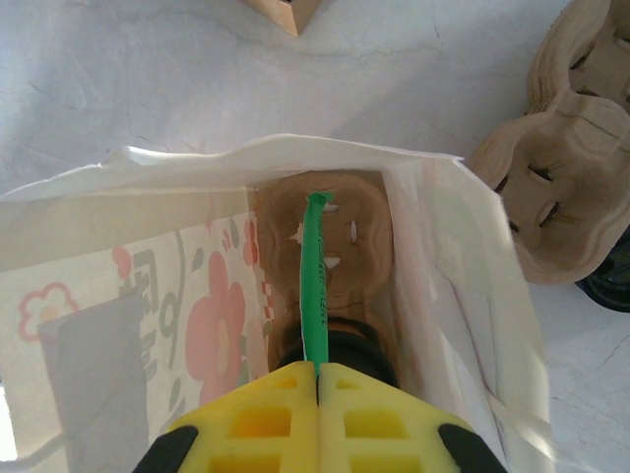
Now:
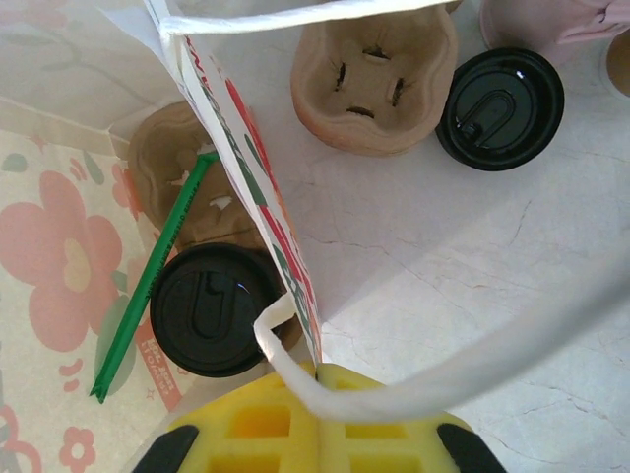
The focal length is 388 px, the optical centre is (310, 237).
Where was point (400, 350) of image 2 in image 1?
hidden
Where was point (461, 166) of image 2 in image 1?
[573, 285]
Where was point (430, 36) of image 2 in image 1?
[613, 185]
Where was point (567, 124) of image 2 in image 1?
out of view
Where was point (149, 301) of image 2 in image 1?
hidden
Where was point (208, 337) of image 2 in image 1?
hidden
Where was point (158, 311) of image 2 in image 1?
hidden
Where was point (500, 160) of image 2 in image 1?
[624, 301]
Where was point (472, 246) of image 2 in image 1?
[560, 362]
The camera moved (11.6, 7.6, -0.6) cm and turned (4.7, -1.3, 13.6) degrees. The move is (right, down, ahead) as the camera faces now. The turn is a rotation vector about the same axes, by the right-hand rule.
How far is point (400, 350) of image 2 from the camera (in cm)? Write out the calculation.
Match in image 1: hidden, so can't triangulate
Depth ≈ 35.1 cm
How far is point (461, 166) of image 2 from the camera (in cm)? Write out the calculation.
Match in image 1: (573, 285)
Lens distortion: small
Without the rotation = (573, 285) rotated by (-4.7, 1.3, -13.6) degrees = (596, 252)
Parallax in x = 596 - 461 = 135 px
Pixels from centre = 596 - 310 = 286 px
Depth = (focal length * move right - pixels from centre * move ahead) / parallax = (388 * 11.6 - 286 * (-0.6)) / 135 = (4500.8 - (-171.6)) / 135 = 4672.4 / 135 = 34.6 cm
